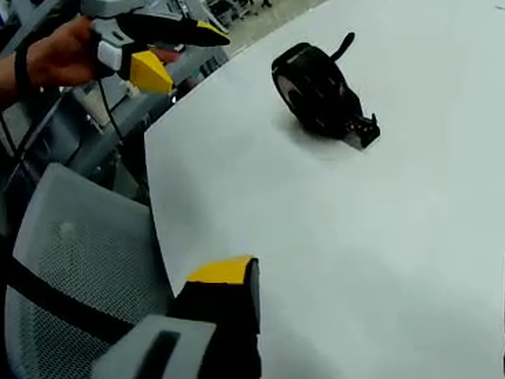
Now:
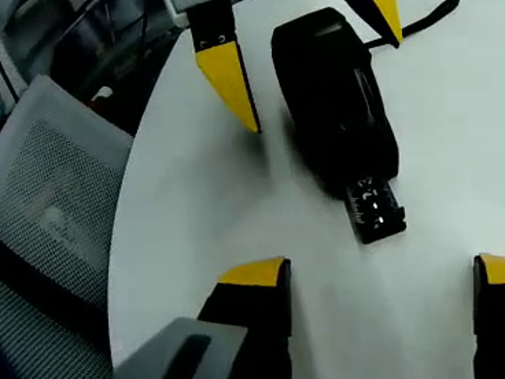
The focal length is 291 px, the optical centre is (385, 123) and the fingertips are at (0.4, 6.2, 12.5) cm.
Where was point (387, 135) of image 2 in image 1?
[355, 101]
